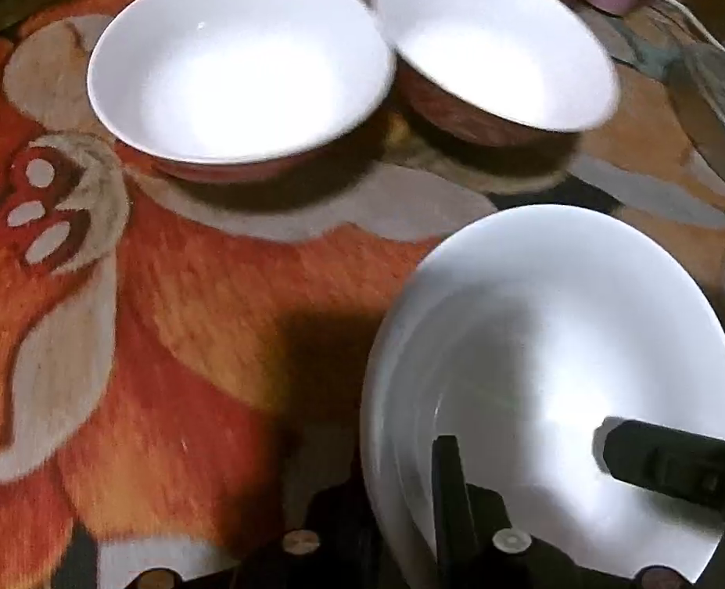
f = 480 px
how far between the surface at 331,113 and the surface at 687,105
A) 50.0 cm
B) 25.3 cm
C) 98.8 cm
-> B)
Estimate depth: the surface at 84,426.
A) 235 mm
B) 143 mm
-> B)
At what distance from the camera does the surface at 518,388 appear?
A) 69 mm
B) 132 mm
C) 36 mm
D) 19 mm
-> B)
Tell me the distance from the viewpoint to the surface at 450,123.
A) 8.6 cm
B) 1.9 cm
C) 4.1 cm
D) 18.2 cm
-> D)
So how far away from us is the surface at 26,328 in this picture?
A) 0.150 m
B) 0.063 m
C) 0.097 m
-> A)
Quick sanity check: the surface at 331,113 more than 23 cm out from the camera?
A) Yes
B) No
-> B)
